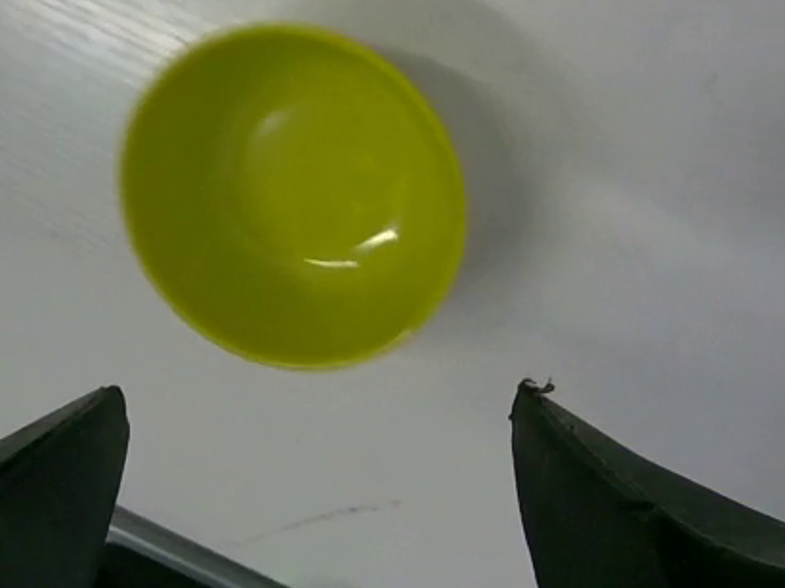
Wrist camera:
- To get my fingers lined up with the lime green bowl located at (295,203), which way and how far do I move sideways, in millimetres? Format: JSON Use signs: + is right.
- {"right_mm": -13}
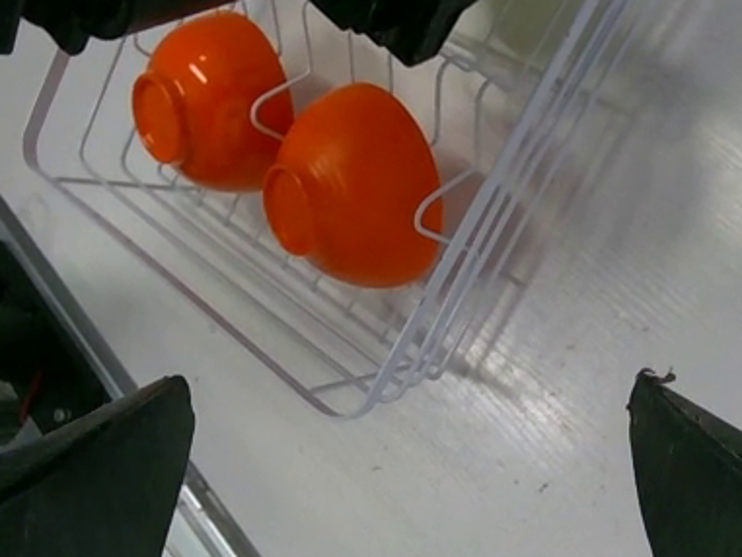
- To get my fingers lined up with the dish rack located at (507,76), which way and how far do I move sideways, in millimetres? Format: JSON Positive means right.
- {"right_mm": 45}
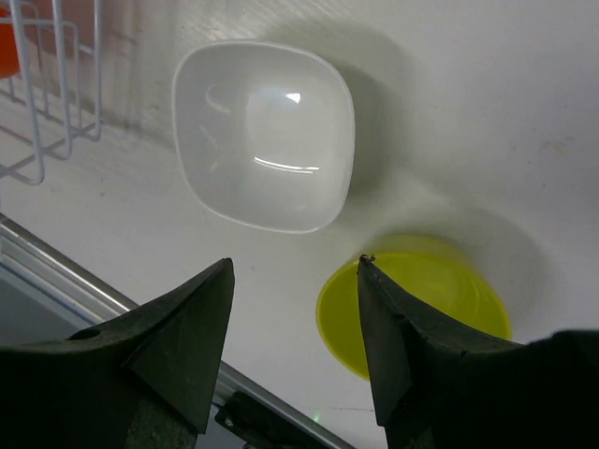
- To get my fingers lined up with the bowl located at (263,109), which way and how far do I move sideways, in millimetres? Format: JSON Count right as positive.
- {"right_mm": -24}
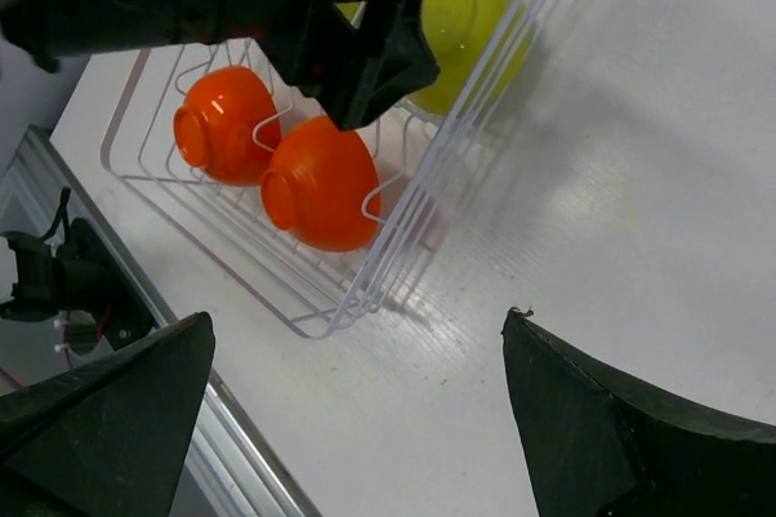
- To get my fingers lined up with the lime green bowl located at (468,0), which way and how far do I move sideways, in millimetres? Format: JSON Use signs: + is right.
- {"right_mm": 69}
